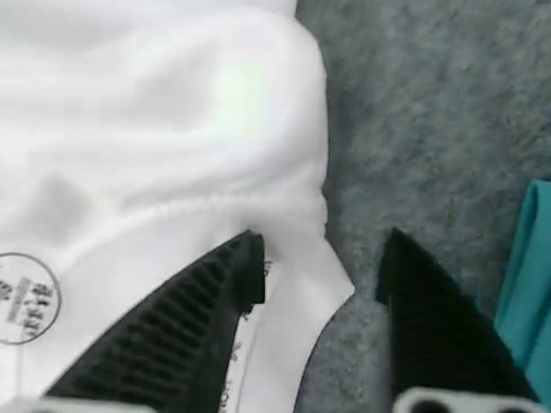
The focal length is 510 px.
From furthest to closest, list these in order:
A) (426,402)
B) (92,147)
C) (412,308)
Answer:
(92,147) > (412,308) > (426,402)

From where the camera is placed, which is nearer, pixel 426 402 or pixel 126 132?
pixel 426 402

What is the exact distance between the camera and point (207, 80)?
11.6 cm

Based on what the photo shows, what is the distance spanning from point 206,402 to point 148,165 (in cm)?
5.5

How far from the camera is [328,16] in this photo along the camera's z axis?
0.11 m

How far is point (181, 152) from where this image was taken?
119 millimetres

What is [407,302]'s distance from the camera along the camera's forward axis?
0.335ft

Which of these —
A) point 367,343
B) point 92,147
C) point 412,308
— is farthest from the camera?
point 367,343

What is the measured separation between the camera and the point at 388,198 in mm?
128

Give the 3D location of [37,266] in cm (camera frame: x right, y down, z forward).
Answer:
(-5.9, 1.5, 12.9)

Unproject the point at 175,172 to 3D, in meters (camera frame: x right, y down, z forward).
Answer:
(-0.024, -0.008, 0.121)

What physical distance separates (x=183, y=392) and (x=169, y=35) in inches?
2.97

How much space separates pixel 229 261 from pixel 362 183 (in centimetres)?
3.9

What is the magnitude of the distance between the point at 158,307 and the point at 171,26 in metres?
0.06

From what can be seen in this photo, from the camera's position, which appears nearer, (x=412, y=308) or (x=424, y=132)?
(x=412, y=308)

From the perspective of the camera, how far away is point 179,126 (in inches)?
4.67

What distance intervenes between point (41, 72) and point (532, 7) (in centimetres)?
11.3

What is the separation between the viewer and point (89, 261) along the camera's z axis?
129mm

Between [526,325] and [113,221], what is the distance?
0.11 metres

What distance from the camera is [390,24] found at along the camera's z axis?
4.47 inches

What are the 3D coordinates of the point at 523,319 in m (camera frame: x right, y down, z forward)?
(0.064, 0.029, 0.131)

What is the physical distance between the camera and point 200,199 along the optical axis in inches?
4.84

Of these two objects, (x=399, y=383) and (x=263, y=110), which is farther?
(x=263, y=110)
